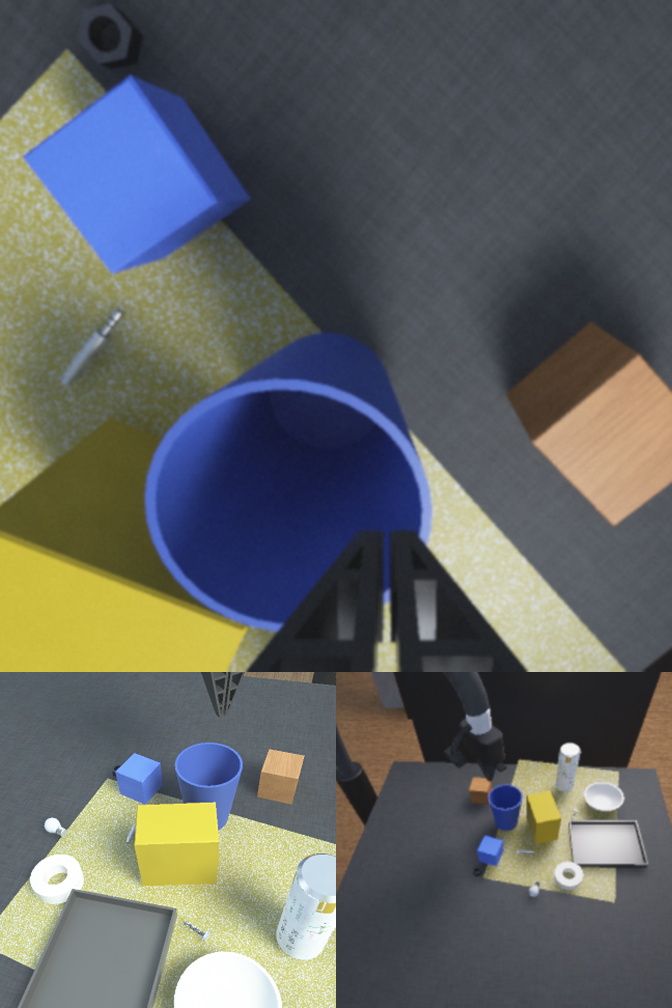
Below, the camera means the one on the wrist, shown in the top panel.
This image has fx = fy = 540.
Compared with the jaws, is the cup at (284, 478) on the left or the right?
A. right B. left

B. left

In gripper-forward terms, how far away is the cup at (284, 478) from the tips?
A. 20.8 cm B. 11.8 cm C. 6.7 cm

B. 11.8 cm

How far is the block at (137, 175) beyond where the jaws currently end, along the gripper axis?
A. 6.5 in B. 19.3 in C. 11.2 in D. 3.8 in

D. 3.8 in

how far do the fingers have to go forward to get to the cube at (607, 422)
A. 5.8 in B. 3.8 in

B. 3.8 in

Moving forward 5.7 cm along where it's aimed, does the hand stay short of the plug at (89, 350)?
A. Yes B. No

A. Yes

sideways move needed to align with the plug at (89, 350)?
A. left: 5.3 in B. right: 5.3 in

A. left: 5.3 in

